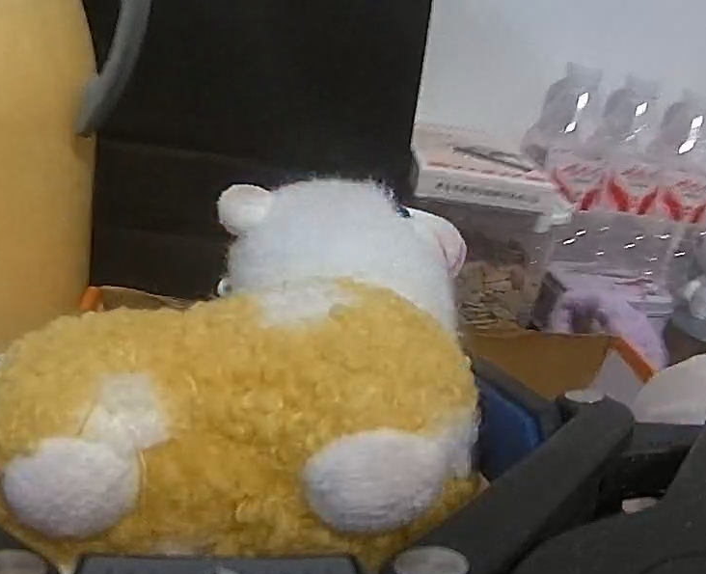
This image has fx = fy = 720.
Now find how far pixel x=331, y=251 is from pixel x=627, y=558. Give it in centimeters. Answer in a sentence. From pixel x=627, y=558 to pixel x=331, y=251 it is 10 cm.
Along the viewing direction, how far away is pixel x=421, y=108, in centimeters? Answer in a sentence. Pixel x=421, y=108 lies at roughly 60 cm from the camera.
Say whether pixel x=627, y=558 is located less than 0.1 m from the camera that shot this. yes
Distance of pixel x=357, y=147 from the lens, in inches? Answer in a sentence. Measured from the camera, pixel x=357, y=147 is 19 in away.
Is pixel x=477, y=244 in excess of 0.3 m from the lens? yes
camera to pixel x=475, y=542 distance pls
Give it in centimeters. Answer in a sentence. Pixel x=475, y=542 sits 7 cm from the camera.
